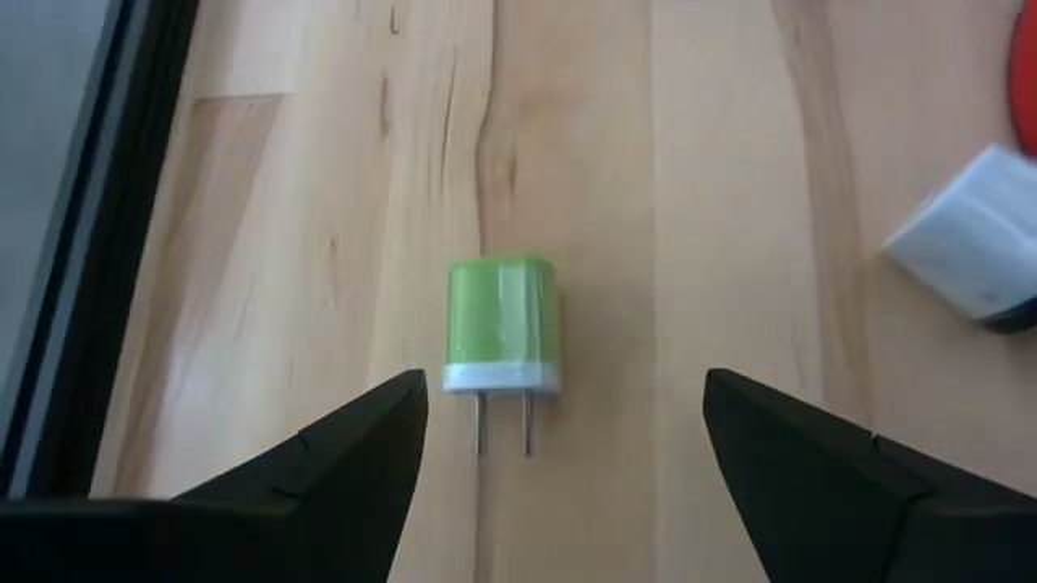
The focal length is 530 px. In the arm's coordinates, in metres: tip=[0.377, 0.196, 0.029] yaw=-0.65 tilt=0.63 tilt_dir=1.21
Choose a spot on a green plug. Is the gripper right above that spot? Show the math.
Green plug: at (504, 332)
Where the gripper would land: (591, 399)
Gap right in the picture: about -0.018 m
Gap up in the picture: about 0.015 m
Picture right, in the arm's axes = (cos(yaw), sin(yaw)) = (cos(-0.65), sin(-0.65)) = (0.796, -0.605)
Picture up, in the arm's axes = (-sin(yaw), cos(yaw)) = (0.605, 0.796)
Move = gap right * picture right + gap up * picture up = -0.018 * (0.796, -0.605) + 0.015 * (0.605, 0.796) = (-0.005, 0.023) m
Goal = tip + move = (0.377, 0.196) + (-0.005, 0.023) = (0.372, 0.219) m
Distance to move = sqrt((-0.005)^2 + 0.023^2) = 0.024 m
Lined up (within 0.02 m)? 0.024 >= 0.02, so no
